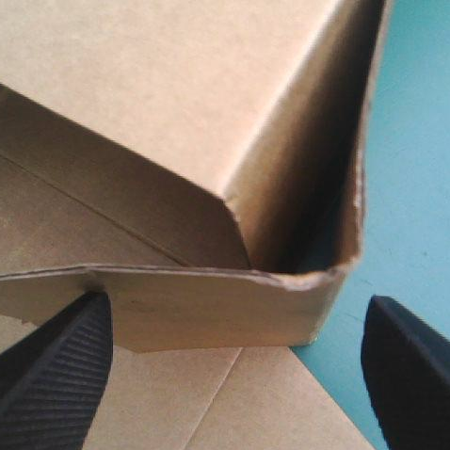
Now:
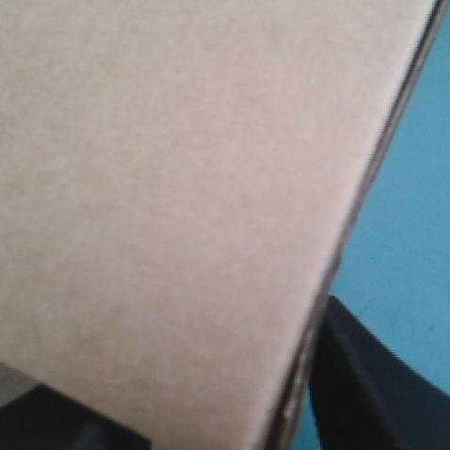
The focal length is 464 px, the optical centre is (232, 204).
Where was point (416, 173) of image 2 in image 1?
[416, 113]
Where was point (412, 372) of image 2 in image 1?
on the gripper
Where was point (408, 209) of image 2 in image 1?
[404, 144]
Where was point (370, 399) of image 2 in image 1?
on the gripper
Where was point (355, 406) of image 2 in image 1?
on the gripper
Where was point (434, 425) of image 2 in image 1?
on the gripper
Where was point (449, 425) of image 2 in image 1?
on the gripper
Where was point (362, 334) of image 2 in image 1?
on the gripper
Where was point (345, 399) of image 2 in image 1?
on the gripper
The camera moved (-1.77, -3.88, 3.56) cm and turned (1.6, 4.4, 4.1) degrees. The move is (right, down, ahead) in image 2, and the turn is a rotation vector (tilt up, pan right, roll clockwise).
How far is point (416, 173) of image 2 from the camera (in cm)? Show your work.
Match in image 1: (416, 113)
Lens distortion: small
Corrected for the turn = (416, 113) rotated by (-1.6, -4.4, -4.1) degrees = (369, 117)
Shift in y = 117 - 173 = -56 px
Pixels from centre = 117 - 204 = -87 px
Depth = (focal length · move down - pixels from centre · move ahead) / shift = (464 · (-3.88) - (-87) · 3.56) / (-56) = (-1800.32 - (-309.72)) / (-56) = -1490.6 / (-56) = 26.6 cm
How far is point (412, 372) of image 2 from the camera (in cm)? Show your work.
Match in image 1: it moves with the camera, so can't triangulate
Estimated depth ≈ 8.4 cm
